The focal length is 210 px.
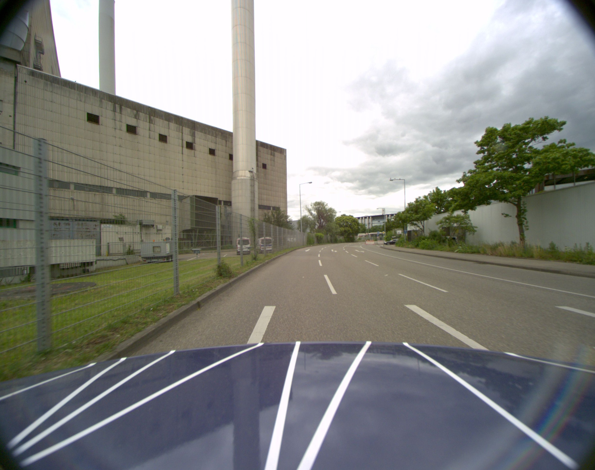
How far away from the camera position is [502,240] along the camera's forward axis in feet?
61.0

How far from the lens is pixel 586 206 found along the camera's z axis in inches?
492

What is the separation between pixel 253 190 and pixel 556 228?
44166 mm

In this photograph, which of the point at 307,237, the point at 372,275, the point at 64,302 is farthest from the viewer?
the point at 307,237

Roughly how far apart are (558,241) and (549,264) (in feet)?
17.3

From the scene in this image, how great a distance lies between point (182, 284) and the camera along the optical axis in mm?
7897

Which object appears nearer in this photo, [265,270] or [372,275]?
[372,275]

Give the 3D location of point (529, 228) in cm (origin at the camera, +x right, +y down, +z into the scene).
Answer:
(1774, -71, 1610)

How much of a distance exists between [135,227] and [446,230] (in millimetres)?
46492

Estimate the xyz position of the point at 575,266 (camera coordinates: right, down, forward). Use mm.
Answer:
(13382, 1426, 10094)

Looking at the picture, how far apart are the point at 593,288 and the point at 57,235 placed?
174ft

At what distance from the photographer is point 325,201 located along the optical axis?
72379 mm

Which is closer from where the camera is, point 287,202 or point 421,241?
point 421,241

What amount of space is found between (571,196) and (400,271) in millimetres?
13369

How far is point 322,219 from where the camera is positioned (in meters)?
70.0

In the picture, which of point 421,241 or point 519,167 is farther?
point 421,241

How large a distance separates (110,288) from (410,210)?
3156 centimetres

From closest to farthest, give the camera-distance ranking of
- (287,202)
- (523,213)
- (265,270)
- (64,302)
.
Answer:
(64,302) → (265,270) → (523,213) → (287,202)

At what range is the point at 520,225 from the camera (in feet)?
48.8

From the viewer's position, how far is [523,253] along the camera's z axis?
13267 millimetres

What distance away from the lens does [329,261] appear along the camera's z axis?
14606 mm

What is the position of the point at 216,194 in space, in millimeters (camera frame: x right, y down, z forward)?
(-19617, -10193, 49859)

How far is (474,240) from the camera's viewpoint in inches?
868
